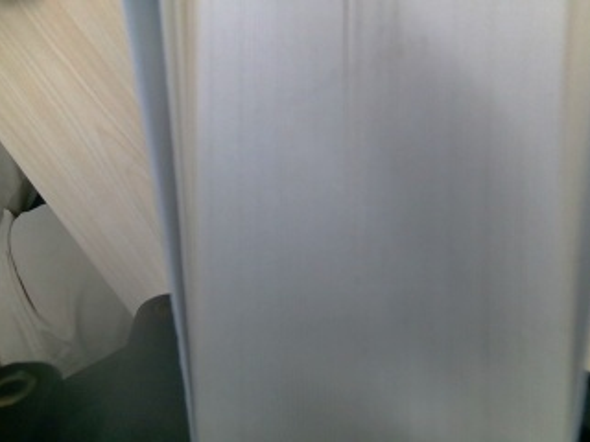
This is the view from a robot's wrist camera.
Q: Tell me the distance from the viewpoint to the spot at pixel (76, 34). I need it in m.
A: 0.306m
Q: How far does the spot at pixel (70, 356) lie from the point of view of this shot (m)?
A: 0.398m
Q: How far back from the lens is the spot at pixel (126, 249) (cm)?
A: 31.7cm
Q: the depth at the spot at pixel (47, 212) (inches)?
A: 16.9in
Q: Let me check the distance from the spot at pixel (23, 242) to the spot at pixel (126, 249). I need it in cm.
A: 17.1cm
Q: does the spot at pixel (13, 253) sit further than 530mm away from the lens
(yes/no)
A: no
